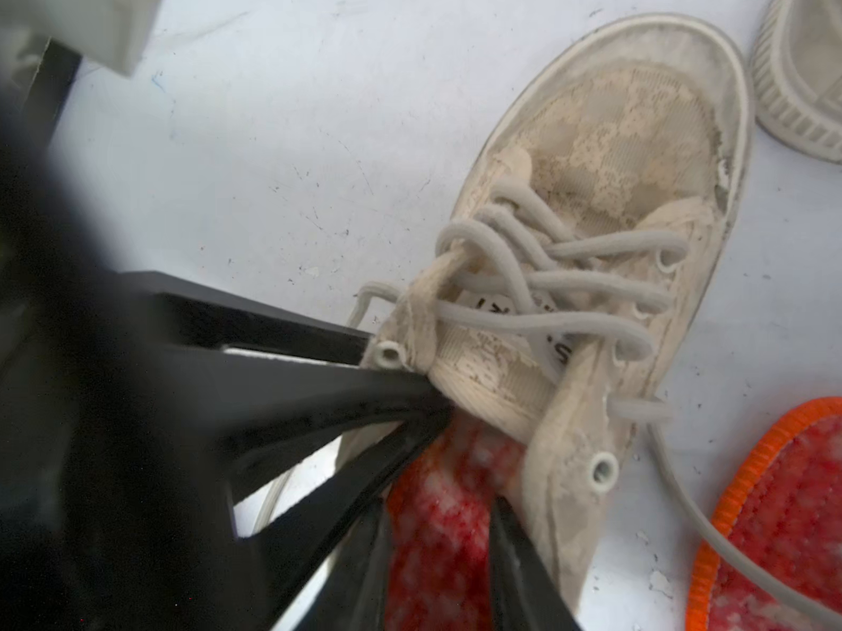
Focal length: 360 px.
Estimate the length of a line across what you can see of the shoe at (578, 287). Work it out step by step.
Actual size ≈ 7.5 cm
Edge pixels: (444, 227), (684, 336)
Apparent size = √((684 - 444)² + (336 - 227)²) = 264 px
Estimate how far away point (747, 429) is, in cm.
13.5
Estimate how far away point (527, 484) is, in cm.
7.6
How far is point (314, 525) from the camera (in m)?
0.082
